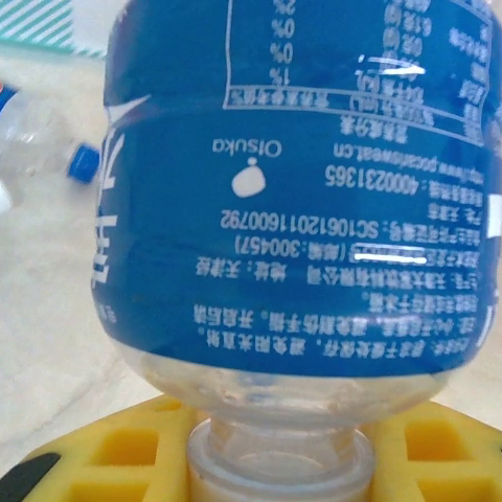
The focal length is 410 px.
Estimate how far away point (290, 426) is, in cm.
5.8
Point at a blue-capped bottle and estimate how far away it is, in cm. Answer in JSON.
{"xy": [13, 126], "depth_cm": 28.8}
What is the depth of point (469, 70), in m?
0.061
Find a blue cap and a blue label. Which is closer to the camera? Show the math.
Blue cap: at (85, 164), depth ≈ 32.2 cm
Blue label: at (298, 222), depth ≈ 5.4 cm
Depths: 5.4 < 32.2
Closer to the camera: blue label
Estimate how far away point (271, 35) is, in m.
0.054
